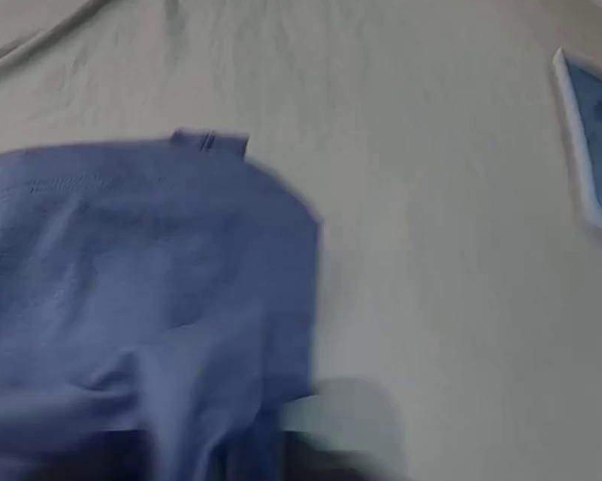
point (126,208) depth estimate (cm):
21.0
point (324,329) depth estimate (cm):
17.0
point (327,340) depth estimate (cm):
16.6
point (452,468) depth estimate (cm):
14.0
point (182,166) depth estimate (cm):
23.2
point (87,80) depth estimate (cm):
24.3
